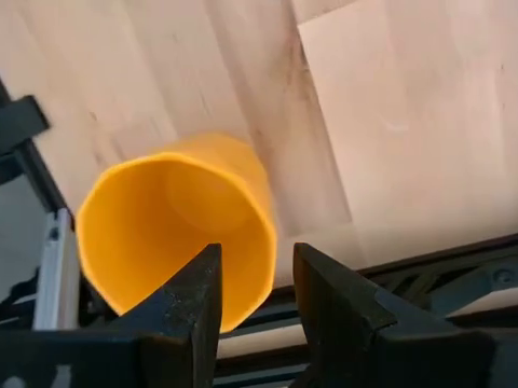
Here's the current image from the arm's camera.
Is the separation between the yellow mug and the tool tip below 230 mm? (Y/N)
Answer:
Y.
